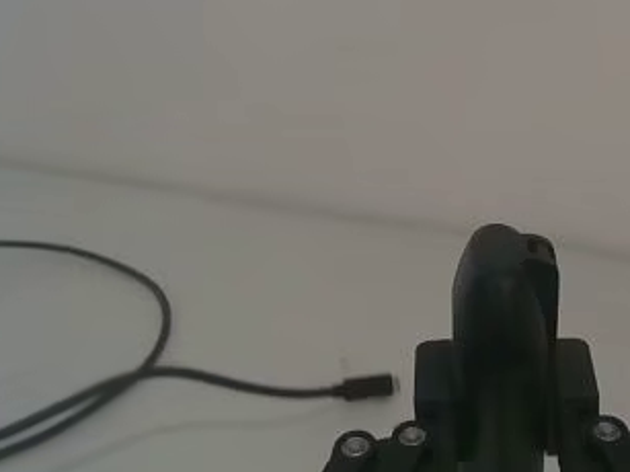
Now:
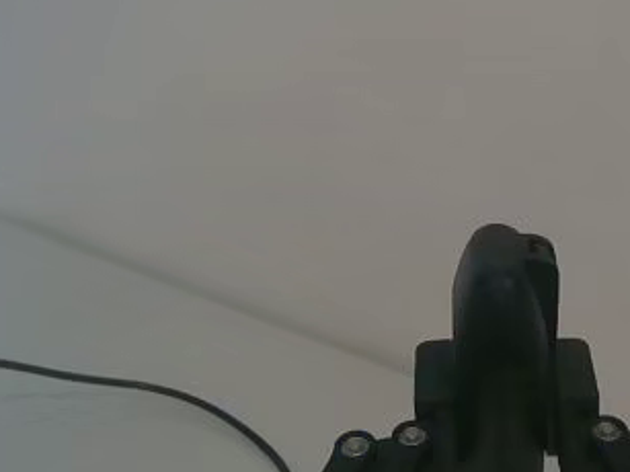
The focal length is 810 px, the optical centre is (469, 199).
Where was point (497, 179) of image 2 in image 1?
out of view
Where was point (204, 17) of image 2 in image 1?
out of view
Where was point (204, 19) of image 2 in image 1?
out of view
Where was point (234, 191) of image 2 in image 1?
[67, 59]
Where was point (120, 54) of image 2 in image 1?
out of view
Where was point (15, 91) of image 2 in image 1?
out of view
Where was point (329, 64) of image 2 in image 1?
out of view
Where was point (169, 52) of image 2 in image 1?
out of view
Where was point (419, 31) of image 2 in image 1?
out of view
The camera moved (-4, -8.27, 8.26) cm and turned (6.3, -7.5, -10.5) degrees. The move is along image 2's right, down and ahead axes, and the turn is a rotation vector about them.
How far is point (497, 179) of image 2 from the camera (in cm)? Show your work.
Same point in image 1: out of view, so can't triangulate
Depth by eye ≈ 51.2 cm
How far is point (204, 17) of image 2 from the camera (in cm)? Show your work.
Same point in image 1: out of view, so can't triangulate
Depth by eye ≈ 57.2 cm
